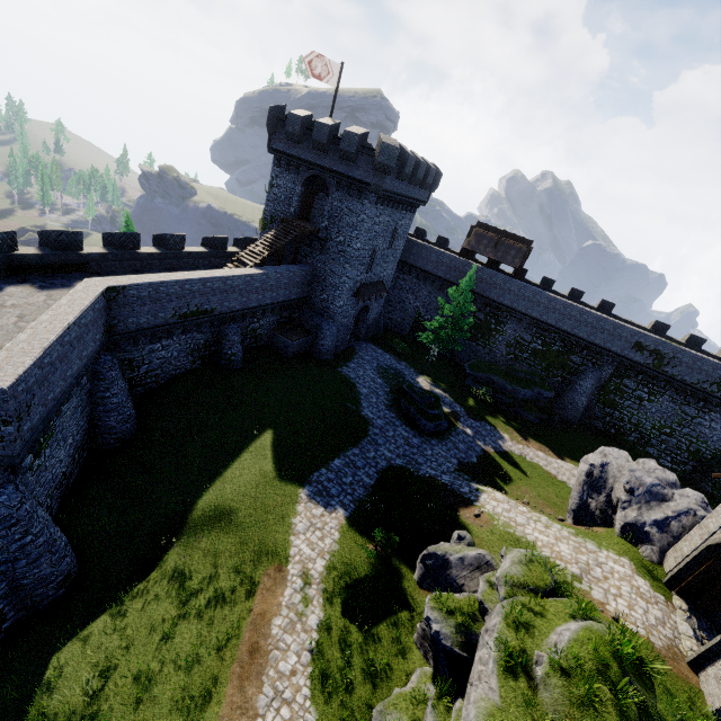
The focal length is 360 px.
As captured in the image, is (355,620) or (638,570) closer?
(355,620)

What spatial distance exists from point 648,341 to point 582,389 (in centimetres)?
665

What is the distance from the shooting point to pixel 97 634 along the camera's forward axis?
12680 mm

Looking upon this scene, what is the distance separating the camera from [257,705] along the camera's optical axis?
10.9 metres

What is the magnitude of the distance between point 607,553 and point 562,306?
24720mm

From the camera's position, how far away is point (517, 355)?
38.0 m

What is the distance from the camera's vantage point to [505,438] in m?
29.1

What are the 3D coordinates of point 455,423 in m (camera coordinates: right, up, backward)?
(7.51, -4.93, -28.44)

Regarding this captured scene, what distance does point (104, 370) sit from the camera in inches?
706

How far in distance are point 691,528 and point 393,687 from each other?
14.8m

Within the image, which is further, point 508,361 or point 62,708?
point 508,361

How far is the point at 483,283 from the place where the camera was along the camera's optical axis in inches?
1468

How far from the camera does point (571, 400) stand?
3534 centimetres

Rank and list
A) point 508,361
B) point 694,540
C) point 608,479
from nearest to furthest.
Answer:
point 694,540, point 608,479, point 508,361

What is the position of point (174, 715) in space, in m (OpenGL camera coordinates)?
(-5.62, -10.72, -10.88)

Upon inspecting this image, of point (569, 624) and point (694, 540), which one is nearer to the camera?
point (569, 624)

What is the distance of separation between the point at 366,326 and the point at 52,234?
2536 centimetres

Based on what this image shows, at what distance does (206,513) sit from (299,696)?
8.27 meters

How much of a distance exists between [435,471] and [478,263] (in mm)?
27668

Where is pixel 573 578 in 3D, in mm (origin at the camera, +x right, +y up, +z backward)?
(8388, -8565, -14164)

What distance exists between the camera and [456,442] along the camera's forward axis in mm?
25984

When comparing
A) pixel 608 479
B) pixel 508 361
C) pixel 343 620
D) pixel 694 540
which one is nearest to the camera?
pixel 343 620

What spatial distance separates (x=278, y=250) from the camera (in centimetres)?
2700
